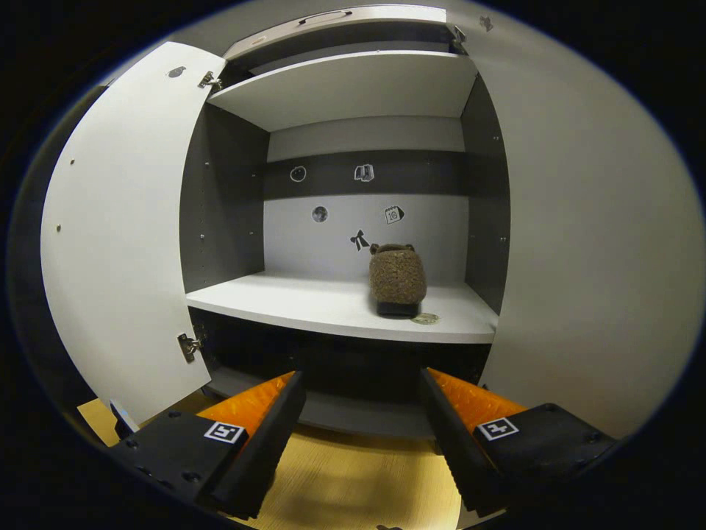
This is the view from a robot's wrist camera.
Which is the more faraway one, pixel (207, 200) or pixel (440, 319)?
Pixel (207, 200).
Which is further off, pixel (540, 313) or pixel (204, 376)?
Pixel (204, 376).
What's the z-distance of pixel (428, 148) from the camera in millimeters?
Roughly 450 mm.
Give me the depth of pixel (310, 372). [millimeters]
Roughly 428 mm.
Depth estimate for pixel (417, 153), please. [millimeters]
Roughly 458 mm.
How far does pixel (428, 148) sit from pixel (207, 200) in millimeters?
Roughly 480 mm.
